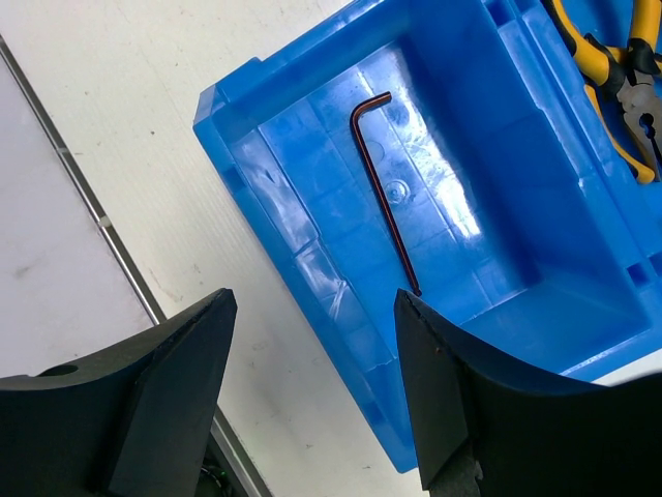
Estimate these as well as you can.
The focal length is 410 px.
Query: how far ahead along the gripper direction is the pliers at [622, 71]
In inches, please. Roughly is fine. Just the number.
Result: 7
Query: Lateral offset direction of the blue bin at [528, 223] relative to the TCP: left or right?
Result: right
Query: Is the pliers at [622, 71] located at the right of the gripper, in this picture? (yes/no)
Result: yes
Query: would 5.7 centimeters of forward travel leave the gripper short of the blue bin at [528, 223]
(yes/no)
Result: yes
